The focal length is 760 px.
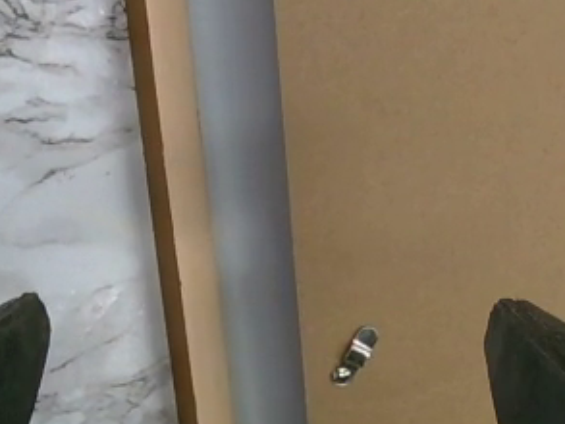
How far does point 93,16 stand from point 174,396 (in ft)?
0.476

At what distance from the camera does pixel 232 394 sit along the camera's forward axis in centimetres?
30.8

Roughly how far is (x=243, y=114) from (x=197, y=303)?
77mm

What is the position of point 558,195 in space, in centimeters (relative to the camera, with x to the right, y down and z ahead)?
(9.6, -0.6, 25.9)

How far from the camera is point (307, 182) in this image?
0.794ft

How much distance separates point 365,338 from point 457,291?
36 mm

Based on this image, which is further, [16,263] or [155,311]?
[155,311]

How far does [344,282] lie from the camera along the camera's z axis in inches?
9.91

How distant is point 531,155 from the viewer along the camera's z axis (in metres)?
0.254

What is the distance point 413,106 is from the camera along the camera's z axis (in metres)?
0.243

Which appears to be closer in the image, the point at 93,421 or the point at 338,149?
the point at 338,149

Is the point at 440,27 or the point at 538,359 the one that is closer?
the point at 538,359

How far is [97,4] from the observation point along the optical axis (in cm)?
26.6

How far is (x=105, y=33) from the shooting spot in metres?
0.268

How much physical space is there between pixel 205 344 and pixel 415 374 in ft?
0.254

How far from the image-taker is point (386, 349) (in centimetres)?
26.0

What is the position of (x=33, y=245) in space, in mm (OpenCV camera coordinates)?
(-86, 12, 263)

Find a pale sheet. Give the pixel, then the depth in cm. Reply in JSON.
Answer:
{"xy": [230, 137], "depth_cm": 29.7}
